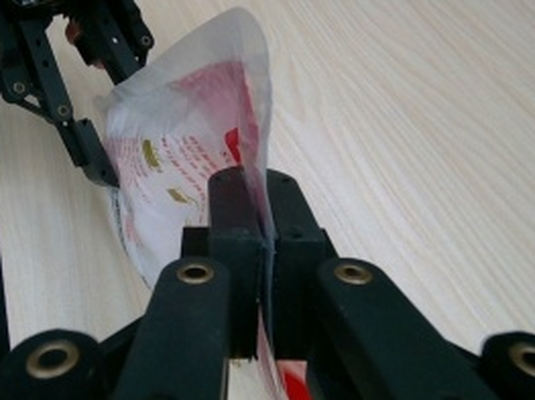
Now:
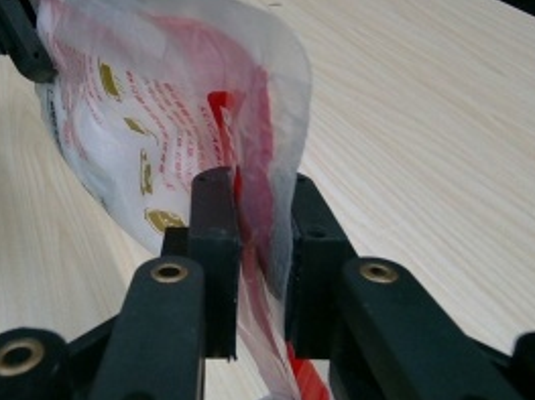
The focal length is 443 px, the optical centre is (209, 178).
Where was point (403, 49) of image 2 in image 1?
[483, 37]
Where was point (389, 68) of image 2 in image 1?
[464, 58]
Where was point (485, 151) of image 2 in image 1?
out of view
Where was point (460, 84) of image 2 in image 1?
out of view
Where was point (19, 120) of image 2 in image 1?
hidden
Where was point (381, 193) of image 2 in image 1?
[432, 210]
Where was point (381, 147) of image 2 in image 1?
[440, 155]
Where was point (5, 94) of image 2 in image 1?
hidden
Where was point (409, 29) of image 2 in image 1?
[494, 12]
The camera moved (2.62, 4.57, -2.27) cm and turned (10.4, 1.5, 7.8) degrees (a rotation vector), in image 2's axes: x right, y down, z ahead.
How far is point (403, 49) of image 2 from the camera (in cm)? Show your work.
Same point in image 1: (483, 37)
Lens distortion: small
With the camera's turn undone = (483, 37) rotated by (-10.4, -1.5, -7.8) degrees = (440, 90)
Shift in y = 90 - 49 = 41 px
Pixels from centre = 90 - 178 = -88 px
Depth = (focal length × move down - pixels from centre × move ahead) / shift = (443 × 4.57 - (-88) × (-2.27)) / 41 = (2024.51 - 199.76) / 41 = 1824.75 / 41 = 44.5 cm
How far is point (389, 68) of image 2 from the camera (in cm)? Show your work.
Same point in image 1: (464, 58)
Lens distortion: small
With the camera's turn undone = (464, 58) rotated by (-10.4, -1.5, -7.8) degrees = (427, 111)
Shift in y = 111 - 68 = 43 px
Pixels from centre = 111 - 178 = -67 px
Depth = (focal length × move down - pixels from centre × move ahead) / shift = (443 × 4.57 - (-67) × (-2.27)) / 43 = (2024.51 - 152.09) / 43 = 1872.42 / 43 = 43.5 cm
